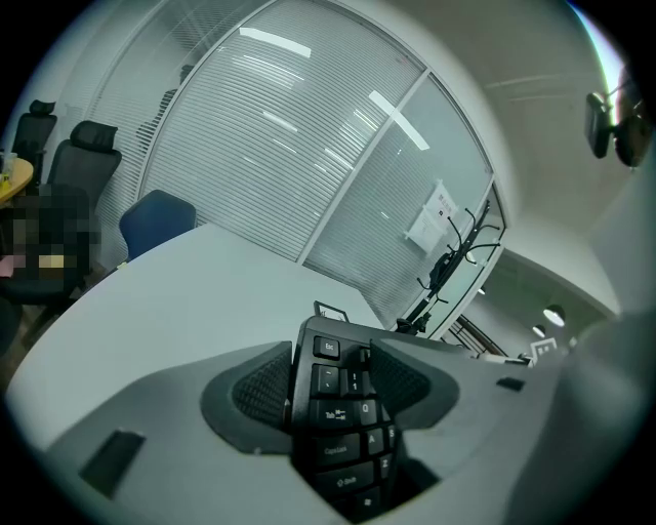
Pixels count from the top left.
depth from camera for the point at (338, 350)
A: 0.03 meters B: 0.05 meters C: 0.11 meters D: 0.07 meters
C
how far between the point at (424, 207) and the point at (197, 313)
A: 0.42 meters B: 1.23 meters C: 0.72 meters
B
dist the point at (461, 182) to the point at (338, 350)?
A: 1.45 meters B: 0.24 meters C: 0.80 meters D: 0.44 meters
A
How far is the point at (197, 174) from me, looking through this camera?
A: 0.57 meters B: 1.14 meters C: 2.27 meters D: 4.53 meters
A
